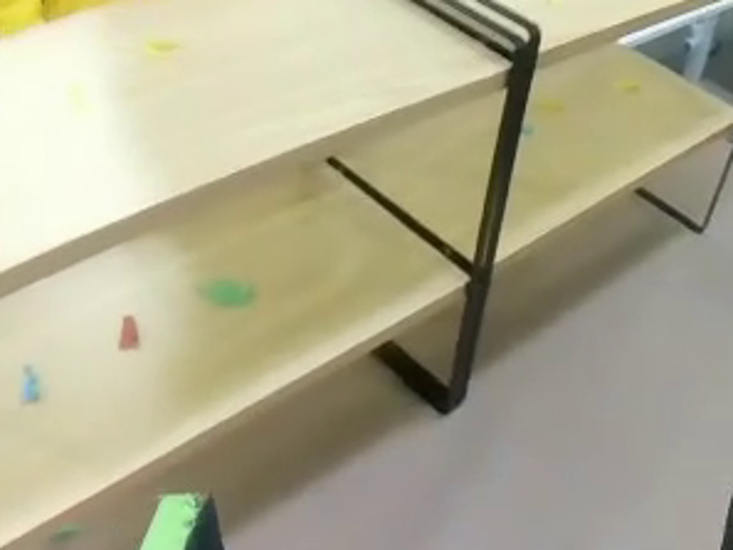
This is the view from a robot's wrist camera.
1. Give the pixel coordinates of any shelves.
(181, 87)
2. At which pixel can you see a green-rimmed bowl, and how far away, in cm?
Green-rimmed bowl not found
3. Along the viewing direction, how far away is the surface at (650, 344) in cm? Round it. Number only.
83
